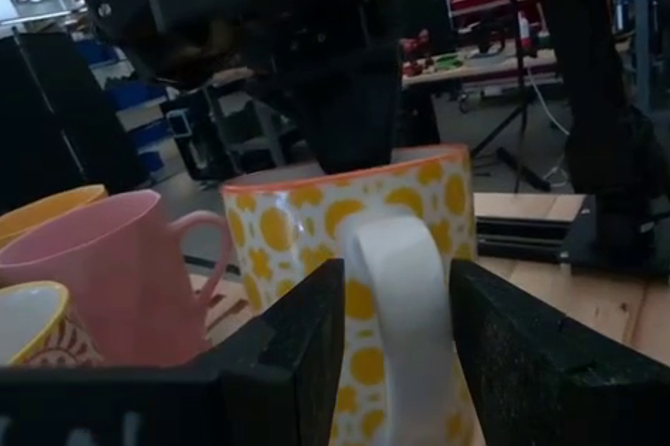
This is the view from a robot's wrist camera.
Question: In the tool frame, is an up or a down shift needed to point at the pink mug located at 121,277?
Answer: Shift down.

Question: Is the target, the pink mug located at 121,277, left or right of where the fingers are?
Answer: Hmm, left.

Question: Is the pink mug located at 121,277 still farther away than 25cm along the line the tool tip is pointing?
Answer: Nope

